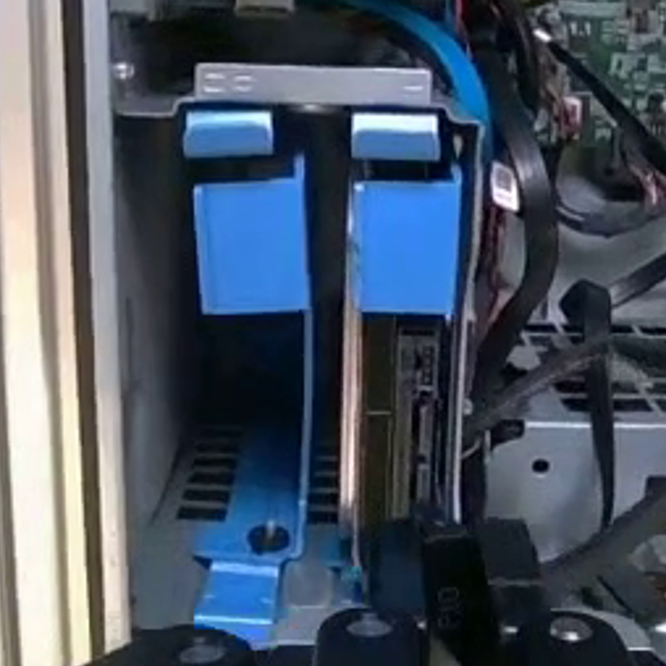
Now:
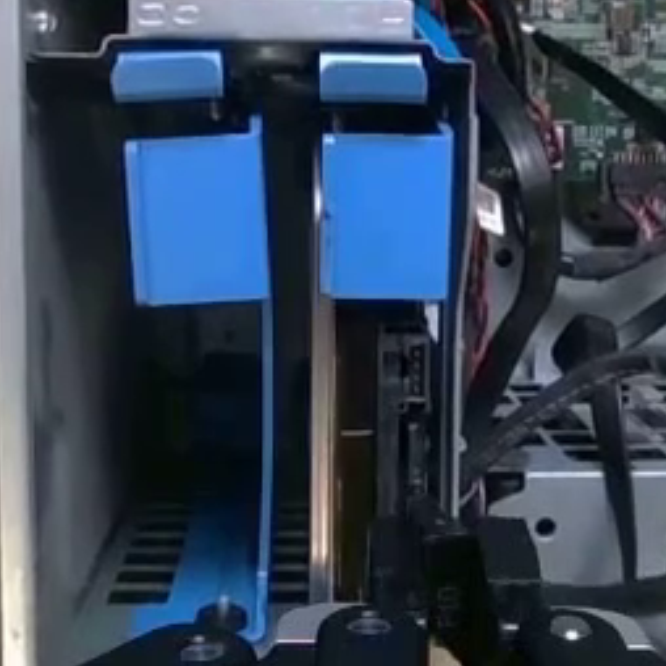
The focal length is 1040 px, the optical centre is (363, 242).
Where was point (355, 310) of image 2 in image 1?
[378, 316]
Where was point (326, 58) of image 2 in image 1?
[357, 120]
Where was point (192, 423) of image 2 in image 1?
[244, 349]
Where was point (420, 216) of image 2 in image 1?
[433, 247]
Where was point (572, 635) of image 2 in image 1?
on the gripper
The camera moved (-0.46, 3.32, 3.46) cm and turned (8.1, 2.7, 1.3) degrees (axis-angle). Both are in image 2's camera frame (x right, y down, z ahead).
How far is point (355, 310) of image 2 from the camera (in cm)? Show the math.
Match in image 1: (378, 316)
Lens distortion: small
Without the rotation = (378, 316) rotated by (-8.1, -2.7, -1.3) degrees = (332, 467)
Disparity in y = 467 − 310 = 157 px
Pixels from centre = 467 − 242 = 225 px
Depth = (focal length × move down − pixels from centre × move ahead) ÷ disparity = (1040 × 3.32 − 225 × 3.46) ÷ 157 = (3452.8 − 778.5) ÷ 157 = 2674.3 ÷ 157 = 17.0 cm
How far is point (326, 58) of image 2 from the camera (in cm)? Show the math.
Match in image 1: (357, 120)
Lens distortion: small
Without the rotation = (357, 120) rotated by (-8.1, -2.7, -1.3) degrees = (307, 268)
Disparity in y = 268 − 58 = 210 px
Pixels from centre = 268 − 242 = 26 px
Depth = (focal length × move down − pixels from centre × move ahead) ÷ disparity = (1040 × 3.32 − 26 × 3.46) ÷ 210 = (3452.8 − 89.96) ÷ 210 = 3362.84 ÷ 210 = 16.0 cm
